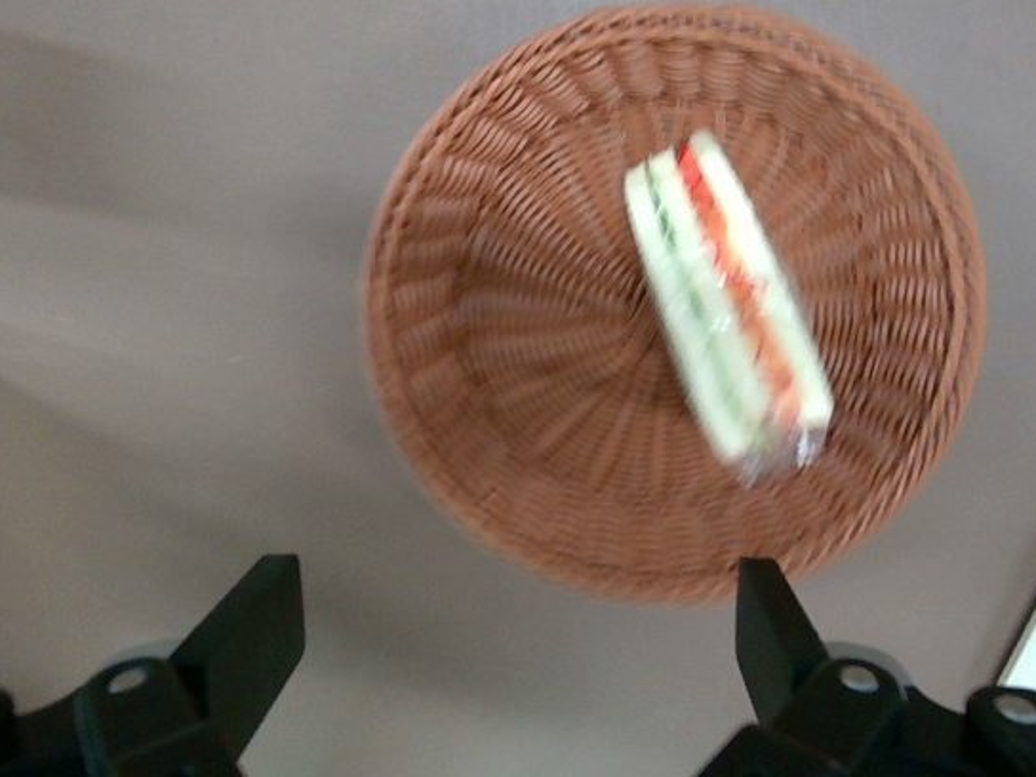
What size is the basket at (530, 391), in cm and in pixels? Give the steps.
Actual span ≈ 28.7 cm
Edge pixels: (366, 302), (983, 302)
Span in pixels = 983 - 366 = 617 px
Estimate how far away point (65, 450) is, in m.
0.451
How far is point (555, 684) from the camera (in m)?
0.472
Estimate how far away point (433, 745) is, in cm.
49.1
